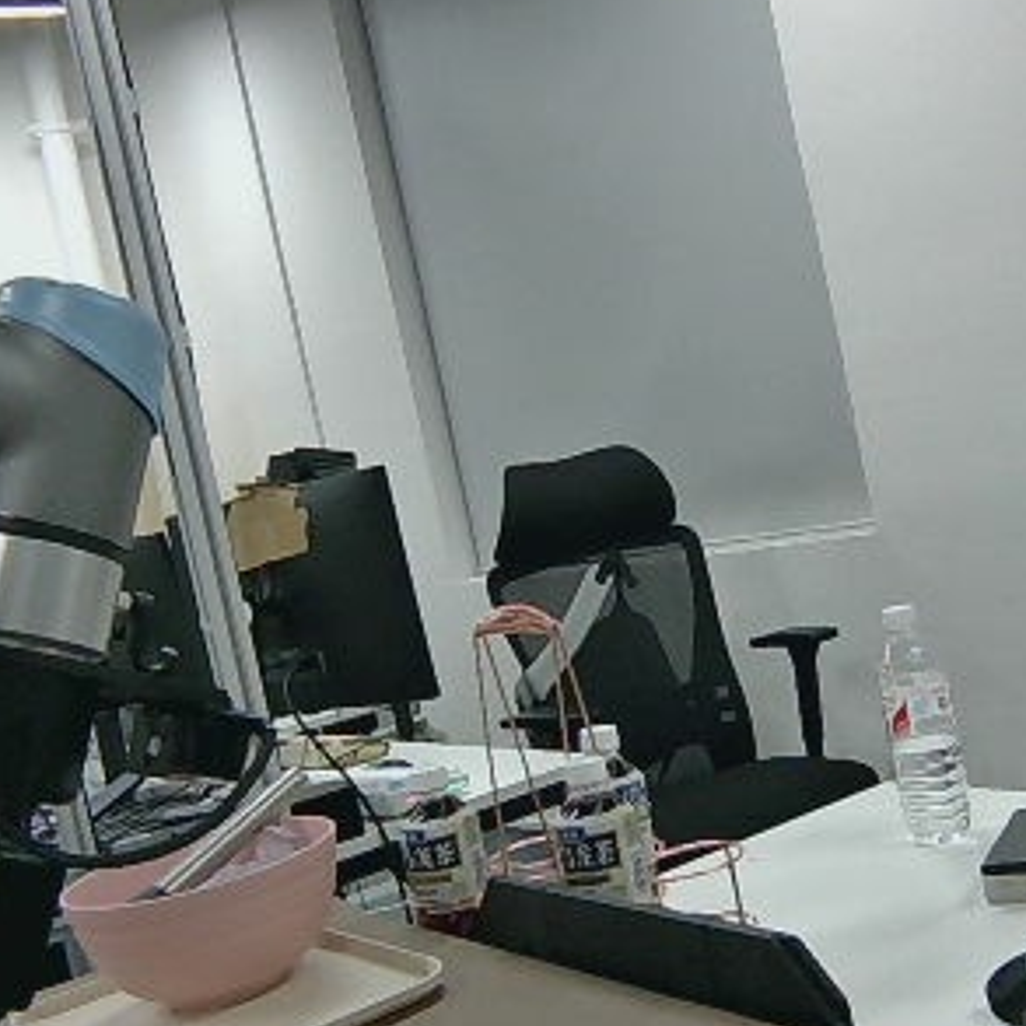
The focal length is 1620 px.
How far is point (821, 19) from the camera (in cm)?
326.3
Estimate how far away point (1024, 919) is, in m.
1.282
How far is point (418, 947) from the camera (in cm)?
118.9
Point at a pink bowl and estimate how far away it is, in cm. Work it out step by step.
Pixel: (204, 947)
Opposite edges: (90, 958), (330, 892)
Span in pixels = √((330 − 90)² + (958 − 892)²) = 249 px
Real span ≈ 16.7 cm
Depth = focal length × real span / span in pixels = 1620 × 16.7 / 249 = 108.7 cm
